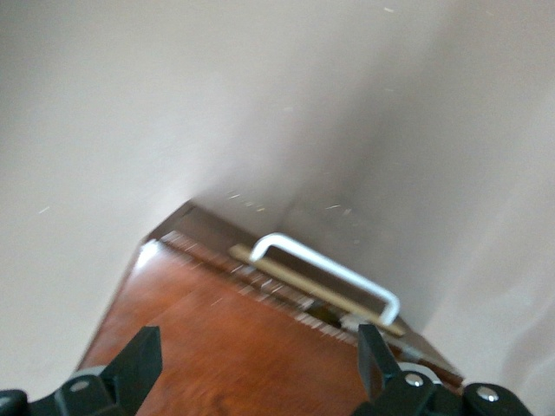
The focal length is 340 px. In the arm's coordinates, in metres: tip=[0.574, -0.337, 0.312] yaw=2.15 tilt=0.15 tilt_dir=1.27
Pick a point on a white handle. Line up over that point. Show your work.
White handle: at (282, 242)
Spot straight below the gripper: (251, 210)
Offset right in the image ≈ 0.028 m
Offset up in the image ≈ -0.003 m
Image right, in the arm's axes = (cos(yaw), sin(yaw)) = (cos(2.15), sin(2.15)) = (-0.547, 0.837)
Image up, in the arm's axes = (-sin(yaw), cos(yaw)) = (-0.837, -0.547)
Move = offset right × image right + offset up × image up = 0.028 × (-0.547, 0.837) + (-0.003) × (-0.837, -0.547) = (-0.013, 0.025) m
Goal = tip + move = (0.574, -0.337) + (-0.013, 0.025) = (0.561, -0.312) m
Distance to move = √((-0.013)² + 0.025²) = 0.028 m
Lined up to begin with (within 0.02 m)? 0.028 ≥ 0.02, so no
